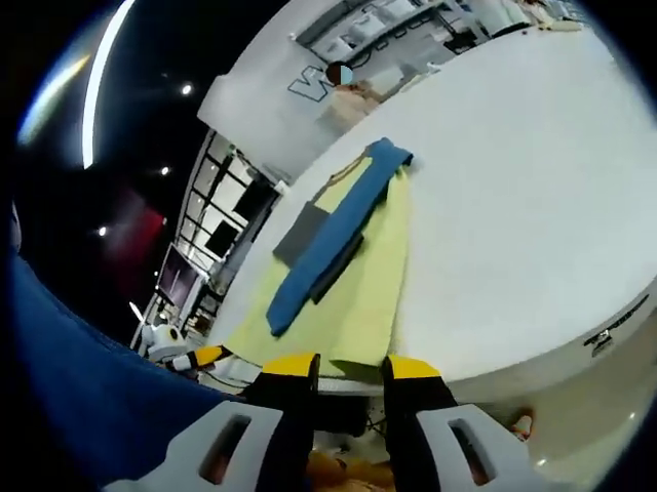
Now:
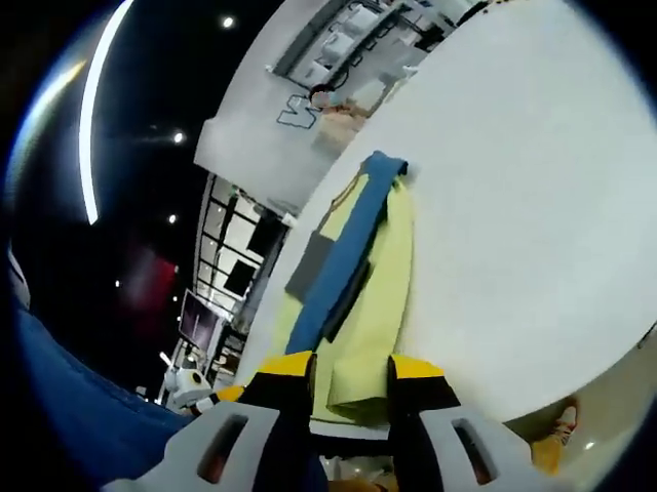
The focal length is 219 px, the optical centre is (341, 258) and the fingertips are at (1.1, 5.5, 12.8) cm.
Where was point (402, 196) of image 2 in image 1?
[404, 184]
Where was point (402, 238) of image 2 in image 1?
[401, 221]
